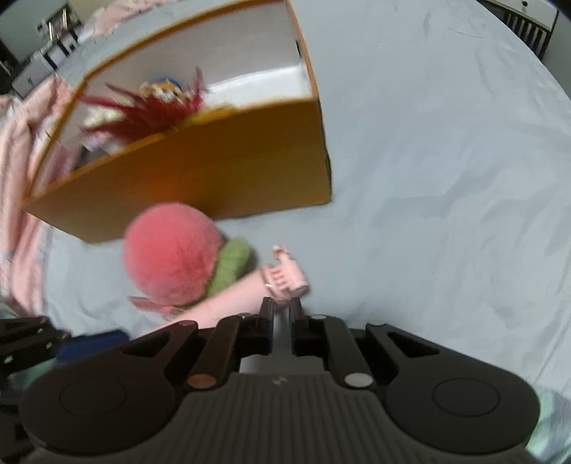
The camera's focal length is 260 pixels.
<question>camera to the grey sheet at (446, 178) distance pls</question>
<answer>around 21.1 centimetres</answer>
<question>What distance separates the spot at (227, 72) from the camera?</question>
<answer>around 29.7 centimetres</answer>
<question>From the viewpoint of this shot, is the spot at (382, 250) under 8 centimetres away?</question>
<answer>no</answer>
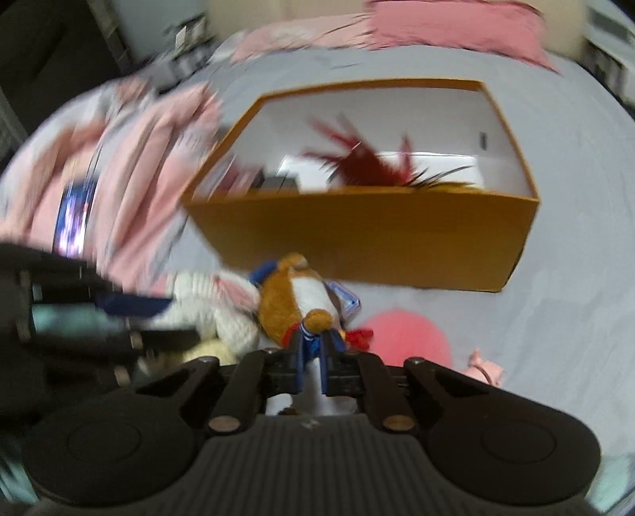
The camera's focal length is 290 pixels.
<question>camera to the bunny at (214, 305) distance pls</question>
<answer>around 18.4 centimetres</answer>
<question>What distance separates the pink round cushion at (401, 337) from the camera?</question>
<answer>around 19.8 centimetres</answer>
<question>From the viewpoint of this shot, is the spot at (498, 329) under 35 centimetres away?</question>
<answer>yes</answer>
